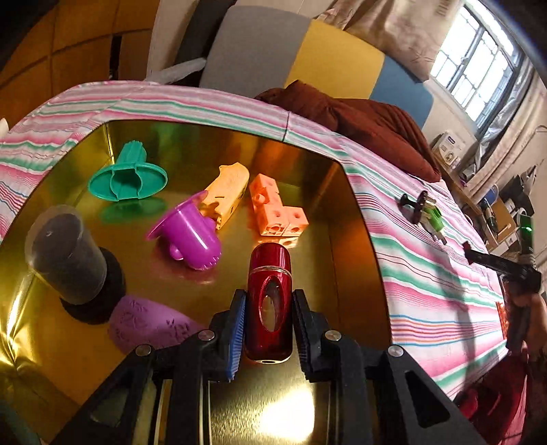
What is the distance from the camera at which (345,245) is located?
0.570ft

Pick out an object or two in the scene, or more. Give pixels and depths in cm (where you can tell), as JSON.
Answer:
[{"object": "clear cup", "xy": [67, 257]}, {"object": "yellow-orange block", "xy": [227, 193], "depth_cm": 16.9}, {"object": "gold tray", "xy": [352, 219], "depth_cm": 16.8}, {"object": "purple cup", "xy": [190, 233], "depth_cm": 12.8}]

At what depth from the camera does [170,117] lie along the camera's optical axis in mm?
265

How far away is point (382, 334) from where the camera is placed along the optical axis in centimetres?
10.7

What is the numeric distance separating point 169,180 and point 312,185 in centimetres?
15.5

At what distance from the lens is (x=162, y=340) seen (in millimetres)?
91

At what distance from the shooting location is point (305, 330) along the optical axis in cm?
8.1

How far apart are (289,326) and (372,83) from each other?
1.053 metres

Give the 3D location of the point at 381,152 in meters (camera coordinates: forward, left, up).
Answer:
(0.422, -0.270, 0.207)

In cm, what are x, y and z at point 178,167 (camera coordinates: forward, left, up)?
(20.4, 9.8, 7.8)

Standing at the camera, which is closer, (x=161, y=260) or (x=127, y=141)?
(x=161, y=260)

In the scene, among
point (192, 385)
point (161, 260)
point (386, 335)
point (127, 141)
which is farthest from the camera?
point (127, 141)

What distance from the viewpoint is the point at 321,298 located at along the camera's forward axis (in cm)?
16.4

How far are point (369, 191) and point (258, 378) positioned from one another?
28.1 cm

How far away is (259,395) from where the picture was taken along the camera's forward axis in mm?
111

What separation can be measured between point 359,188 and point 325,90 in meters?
0.731

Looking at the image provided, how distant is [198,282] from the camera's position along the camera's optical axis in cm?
14.5
